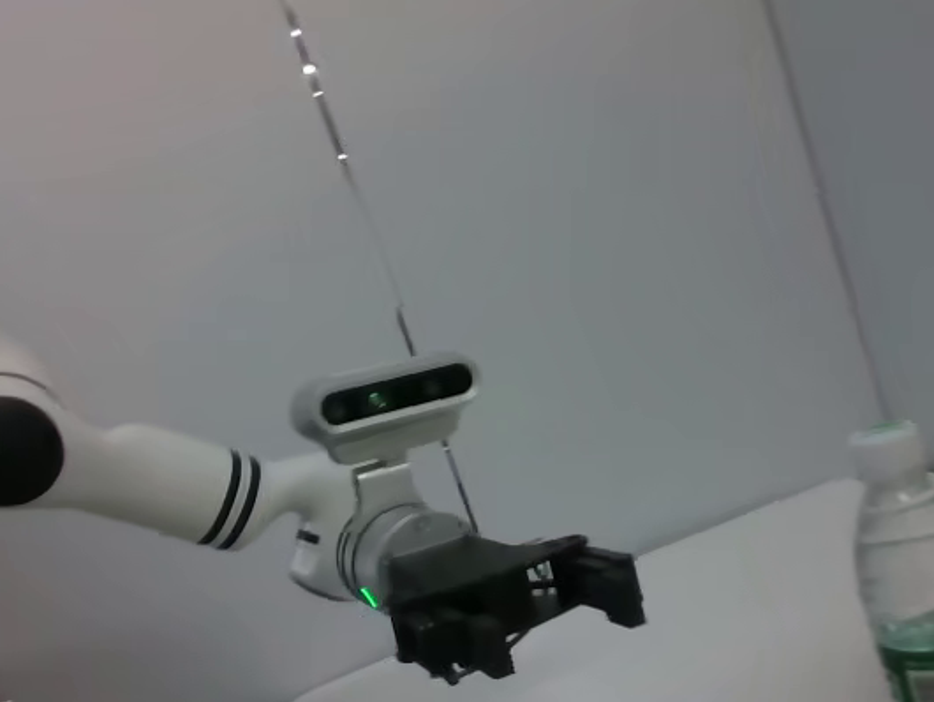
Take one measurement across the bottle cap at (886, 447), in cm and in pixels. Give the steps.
Actual size ≈ 2.5 cm
Edge pixels: (879, 425), (896, 477)
Apparent size = √((896 − 879)² + (477 − 425)²) = 55 px
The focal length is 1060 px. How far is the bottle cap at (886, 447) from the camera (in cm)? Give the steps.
Depth = focal length × actual size / apparent size = 1060 × 2.5 / 55 = 48.2 cm
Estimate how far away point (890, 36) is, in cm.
80.4
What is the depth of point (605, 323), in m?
0.966
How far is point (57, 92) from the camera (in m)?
0.821
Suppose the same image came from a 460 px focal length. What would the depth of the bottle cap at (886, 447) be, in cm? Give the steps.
Depth = focal length × actual size / apparent size = 460 × 2.5 / 55 = 20.9 cm
